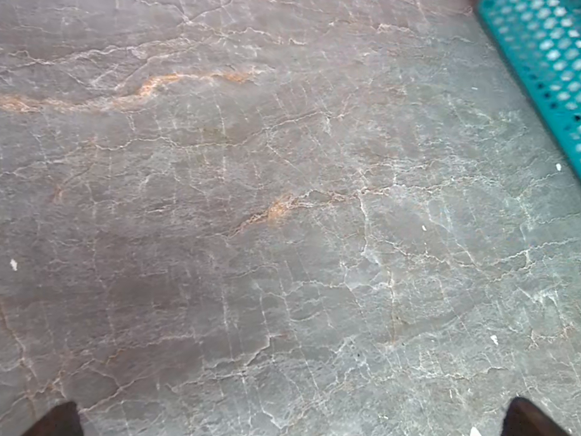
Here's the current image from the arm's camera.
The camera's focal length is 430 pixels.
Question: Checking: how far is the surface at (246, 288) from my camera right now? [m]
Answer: 0.246 m

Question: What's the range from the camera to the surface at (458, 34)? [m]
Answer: 0.408 m

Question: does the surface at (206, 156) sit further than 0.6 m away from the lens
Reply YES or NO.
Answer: NO

